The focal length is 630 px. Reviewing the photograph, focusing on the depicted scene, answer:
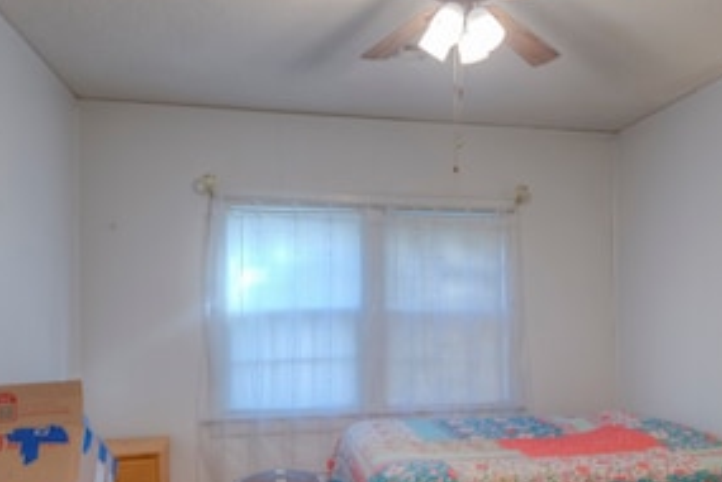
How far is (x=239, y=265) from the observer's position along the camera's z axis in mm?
4068

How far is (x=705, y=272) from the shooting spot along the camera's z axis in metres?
3.48

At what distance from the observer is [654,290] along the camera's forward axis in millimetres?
3960

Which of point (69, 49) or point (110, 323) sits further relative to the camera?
point (110, 323)

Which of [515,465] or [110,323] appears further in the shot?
[110,323]

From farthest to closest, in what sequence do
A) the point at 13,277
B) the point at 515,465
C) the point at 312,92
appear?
the point at 312,92
the point at 13,277
the point at 515,465

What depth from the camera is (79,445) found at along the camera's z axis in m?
2.52

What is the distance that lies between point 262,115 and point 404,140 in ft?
3.07

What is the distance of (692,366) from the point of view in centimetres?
352

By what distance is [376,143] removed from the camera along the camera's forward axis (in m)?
4.33

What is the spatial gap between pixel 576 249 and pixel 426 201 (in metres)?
1.18

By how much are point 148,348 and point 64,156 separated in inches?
48.1

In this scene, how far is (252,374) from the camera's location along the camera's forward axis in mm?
4000

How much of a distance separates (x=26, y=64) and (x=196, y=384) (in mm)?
1950

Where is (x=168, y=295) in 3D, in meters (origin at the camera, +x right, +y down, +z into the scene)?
(-1.17, 0.37, 4.09)

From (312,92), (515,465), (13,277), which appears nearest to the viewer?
(515,465)

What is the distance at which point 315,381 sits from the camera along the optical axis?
13.2ft

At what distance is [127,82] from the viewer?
12.7 ft

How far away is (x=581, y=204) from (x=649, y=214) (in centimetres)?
53

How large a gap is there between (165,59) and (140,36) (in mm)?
264

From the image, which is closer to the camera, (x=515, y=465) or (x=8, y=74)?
(x=515, y=465)

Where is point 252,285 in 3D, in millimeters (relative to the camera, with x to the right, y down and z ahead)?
(-654, 308, 4054)

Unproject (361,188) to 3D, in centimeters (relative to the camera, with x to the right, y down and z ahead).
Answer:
(3, -32, 426)
